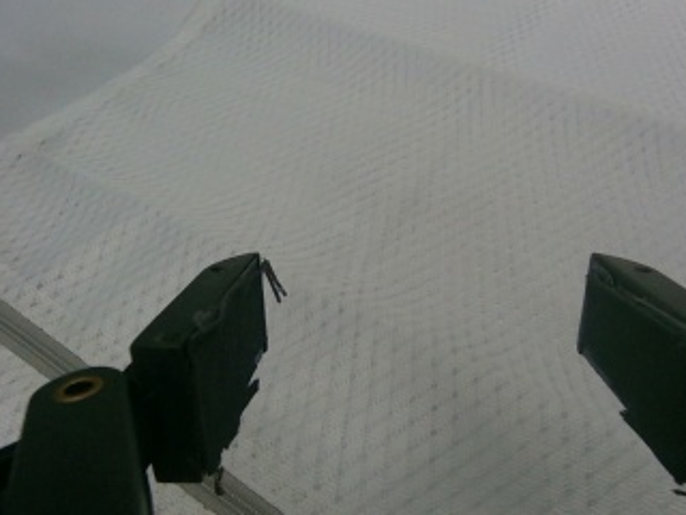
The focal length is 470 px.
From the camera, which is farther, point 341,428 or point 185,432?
point 341,428

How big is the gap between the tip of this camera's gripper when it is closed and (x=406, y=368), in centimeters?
6.4

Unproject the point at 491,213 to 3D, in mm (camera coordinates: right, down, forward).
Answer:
(66, -19, 201)

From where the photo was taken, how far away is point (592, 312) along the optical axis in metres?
0.088

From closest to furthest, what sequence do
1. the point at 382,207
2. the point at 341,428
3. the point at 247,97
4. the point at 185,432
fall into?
the point at 185,432
the point at 341,428
the point at 382,207
the point at 247,97

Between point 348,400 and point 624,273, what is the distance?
0.342 feet

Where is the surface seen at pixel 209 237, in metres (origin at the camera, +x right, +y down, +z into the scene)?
(-0.057, -0.009, 0.207)

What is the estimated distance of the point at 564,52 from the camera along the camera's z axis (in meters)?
0.261

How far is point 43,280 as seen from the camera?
203mm

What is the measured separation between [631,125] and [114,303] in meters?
0.253

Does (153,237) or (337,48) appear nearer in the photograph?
(153,237)

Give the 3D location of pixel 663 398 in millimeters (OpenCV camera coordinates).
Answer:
(51, 23, 70)

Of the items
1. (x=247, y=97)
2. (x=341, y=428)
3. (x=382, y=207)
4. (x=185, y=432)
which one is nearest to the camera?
(x=185, y=432)

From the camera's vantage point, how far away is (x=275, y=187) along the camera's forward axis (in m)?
0.221

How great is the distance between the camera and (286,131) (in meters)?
0.244

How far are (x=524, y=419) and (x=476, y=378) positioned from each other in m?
0.020

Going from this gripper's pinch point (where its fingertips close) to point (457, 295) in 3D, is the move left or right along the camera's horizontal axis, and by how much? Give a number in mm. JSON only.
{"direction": "right", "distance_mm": 27}

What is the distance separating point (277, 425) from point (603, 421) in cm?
10.8

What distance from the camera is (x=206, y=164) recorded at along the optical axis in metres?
0.235

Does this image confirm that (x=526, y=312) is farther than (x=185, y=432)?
Yes

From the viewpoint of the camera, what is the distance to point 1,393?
0.175 m

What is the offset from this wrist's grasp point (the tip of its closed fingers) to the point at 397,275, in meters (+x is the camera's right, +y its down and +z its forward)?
(0.004, 0.001, 0.076)

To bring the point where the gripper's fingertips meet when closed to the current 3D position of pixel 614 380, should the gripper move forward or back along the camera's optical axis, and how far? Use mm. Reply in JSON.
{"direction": "back", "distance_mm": 29}

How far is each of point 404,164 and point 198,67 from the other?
0.146 metres

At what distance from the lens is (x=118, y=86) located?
279 millimetres

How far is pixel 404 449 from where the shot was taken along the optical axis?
0.149 m

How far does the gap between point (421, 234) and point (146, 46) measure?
0.225 meters
